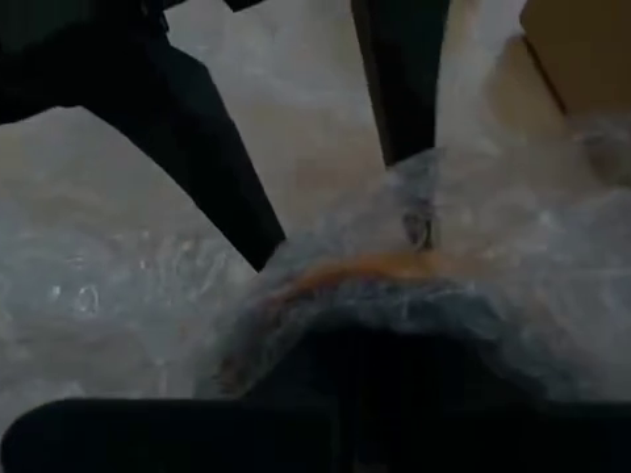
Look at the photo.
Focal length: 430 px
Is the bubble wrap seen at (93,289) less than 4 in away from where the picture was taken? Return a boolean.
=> False
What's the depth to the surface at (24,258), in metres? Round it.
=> 0.22 m.
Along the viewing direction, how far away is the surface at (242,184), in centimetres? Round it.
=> That's 11 cm.
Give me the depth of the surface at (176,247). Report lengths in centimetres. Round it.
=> Around 23 cm.
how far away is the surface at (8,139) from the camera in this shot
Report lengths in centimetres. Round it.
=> 26 cm from the camera.
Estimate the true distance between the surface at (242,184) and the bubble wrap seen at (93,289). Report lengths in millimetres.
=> Just about 146 mm.
